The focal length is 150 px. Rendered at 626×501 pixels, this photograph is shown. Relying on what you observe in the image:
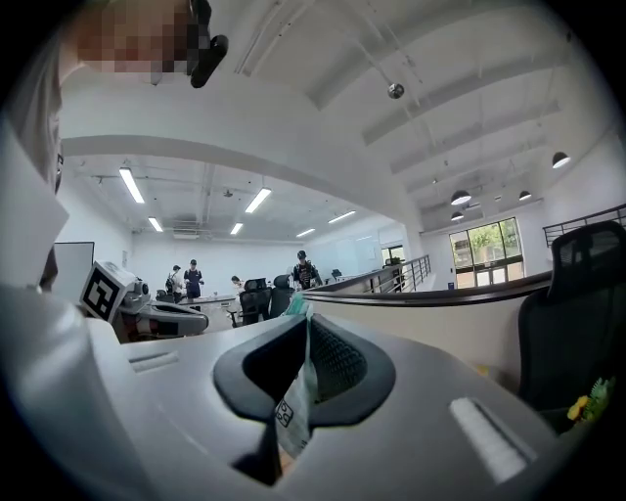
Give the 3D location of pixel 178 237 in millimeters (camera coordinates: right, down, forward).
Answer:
(-5078, -344, 4518)

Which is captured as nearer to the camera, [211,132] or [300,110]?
[211,132]

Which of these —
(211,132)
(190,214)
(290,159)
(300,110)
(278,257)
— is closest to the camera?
(211,132)

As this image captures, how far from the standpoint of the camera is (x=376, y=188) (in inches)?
107.41

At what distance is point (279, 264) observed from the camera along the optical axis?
245.23 inches

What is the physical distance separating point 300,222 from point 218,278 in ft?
12.830

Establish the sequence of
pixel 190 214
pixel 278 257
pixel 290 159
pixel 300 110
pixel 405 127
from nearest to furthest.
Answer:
pixel 290 159 < pixel 300 110 < pixel 405 127 < pixel 190 214 < pixel 278 257

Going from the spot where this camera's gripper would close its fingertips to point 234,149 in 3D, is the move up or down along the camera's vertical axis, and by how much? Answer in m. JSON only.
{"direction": "up", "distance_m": 0.841}

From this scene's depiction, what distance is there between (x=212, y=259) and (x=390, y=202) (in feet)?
20.474

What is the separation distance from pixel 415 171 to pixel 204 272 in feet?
26.280

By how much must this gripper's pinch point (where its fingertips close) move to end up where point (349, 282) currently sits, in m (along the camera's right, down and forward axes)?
(0.491, 0.407, 1.724)

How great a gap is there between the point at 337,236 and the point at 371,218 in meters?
1.471

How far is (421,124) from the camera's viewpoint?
220.3 centimetres

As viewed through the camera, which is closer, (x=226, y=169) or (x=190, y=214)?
(x=226, y=169)

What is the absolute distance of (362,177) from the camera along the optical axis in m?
2.383

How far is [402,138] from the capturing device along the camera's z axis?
8.741 feet

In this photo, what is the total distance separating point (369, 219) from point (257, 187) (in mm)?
4021

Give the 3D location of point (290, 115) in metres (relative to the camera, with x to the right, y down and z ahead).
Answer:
(-0.258, -1.622, 1.481)

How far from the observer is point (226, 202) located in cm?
415.3

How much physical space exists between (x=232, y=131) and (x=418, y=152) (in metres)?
4.343

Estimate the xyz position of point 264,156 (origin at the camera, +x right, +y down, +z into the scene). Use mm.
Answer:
(-422, -807, 1173)

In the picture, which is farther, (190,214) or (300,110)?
(190,214)

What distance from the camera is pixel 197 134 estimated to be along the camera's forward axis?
79.6 centimetres

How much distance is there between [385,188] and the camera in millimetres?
3180

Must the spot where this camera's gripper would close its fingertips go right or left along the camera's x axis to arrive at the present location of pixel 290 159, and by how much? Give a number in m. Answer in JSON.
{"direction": "left", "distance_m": 0.203}

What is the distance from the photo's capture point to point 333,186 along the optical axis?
5.904 feet

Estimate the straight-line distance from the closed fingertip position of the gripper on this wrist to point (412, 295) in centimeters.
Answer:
69.2
